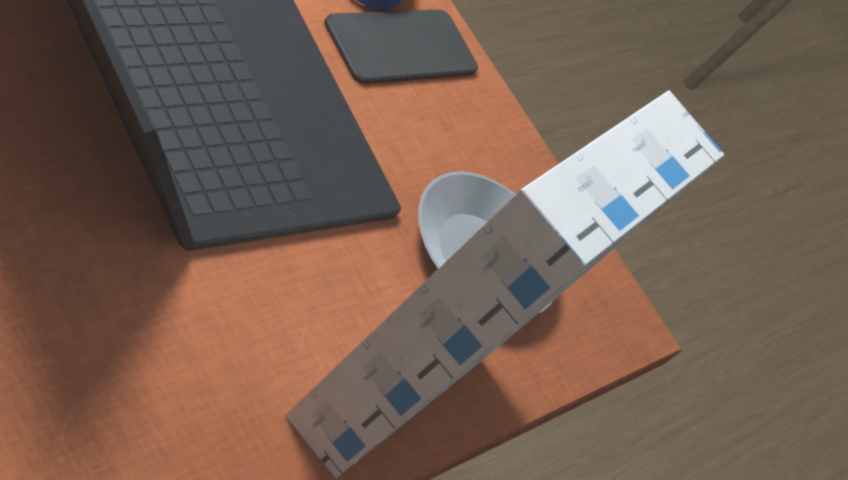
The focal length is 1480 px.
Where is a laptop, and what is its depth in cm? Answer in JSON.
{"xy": [235, 118], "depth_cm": 114.7}
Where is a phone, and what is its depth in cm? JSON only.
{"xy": [400, 45], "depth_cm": 131.5}
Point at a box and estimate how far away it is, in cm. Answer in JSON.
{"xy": [504, 278], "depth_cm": 87.5}
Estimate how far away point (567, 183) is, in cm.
86.8
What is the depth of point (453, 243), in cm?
121.9
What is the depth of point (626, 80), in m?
3.025
